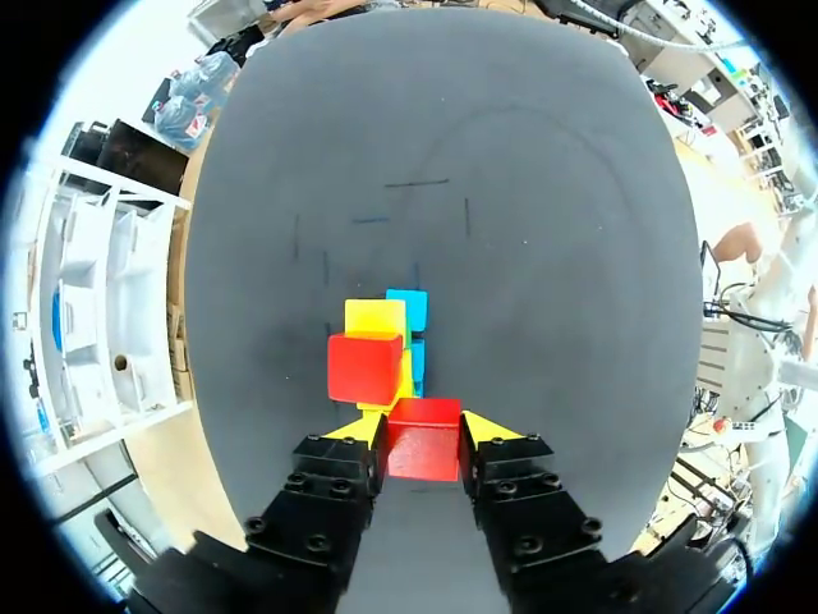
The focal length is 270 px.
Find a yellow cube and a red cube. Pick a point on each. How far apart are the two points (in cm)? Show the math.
Yellow cube: at (367, 316), depth ≈ 14.4 cm
Red cube: at (362, 365), depth ≈ 11.4 cm
Difference in the image plane ≈ 2.1 cm
Depth difference = 14.4 − 11.4 = 3.0 cm
Straight-line distance = √(difference in the image plane² + depth difference²) = √(2.1² + 3.0²) = 3.7 cm
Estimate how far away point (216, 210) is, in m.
0.239
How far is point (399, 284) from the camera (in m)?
0.231
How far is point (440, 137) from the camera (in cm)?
22.4
